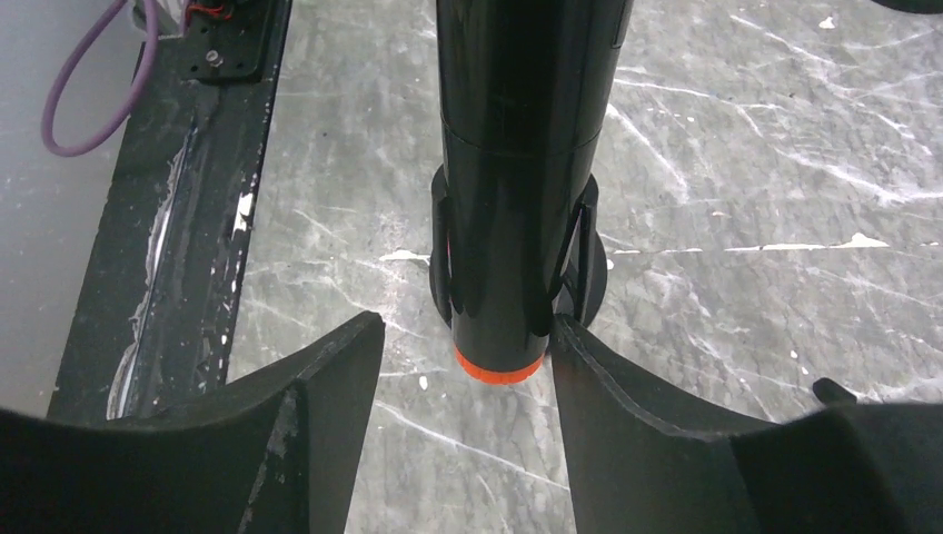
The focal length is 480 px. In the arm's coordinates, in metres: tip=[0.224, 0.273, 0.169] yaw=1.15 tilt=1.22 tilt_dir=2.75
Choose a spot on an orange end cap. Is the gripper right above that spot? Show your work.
Orange end cap: pixel (499, 377)
Where the gripper would land: (463, 328)
Error right in the picture ≈ 0.010 m
Error up in the picture ≈ -0.012 m
Picture right, in the arm's axes = (cos(yaw), sin(yaw)) = (cos(1.15), sin(1.15)) = (0.408, 0.913)
Picture up, in the arm's axes = (-sin(yaw), cos(yaw)) = (-0.913, 0.408)
Move = error right * picture right + error up * picture up = 0.010 * (0.408, 0.913) + (-0.012) * (-0.913, 0.408) = (0.015, 0.004) m
New position = tip + move = (0.224, 0.273) + (0.015, 0.004) = (0.239, 0.277) m
Distance to move = sqrt(0.015^2 + 0.004^2) = 0.016 m
Lined up (within 0.02 m)? 0.016 < 0.02, so yes
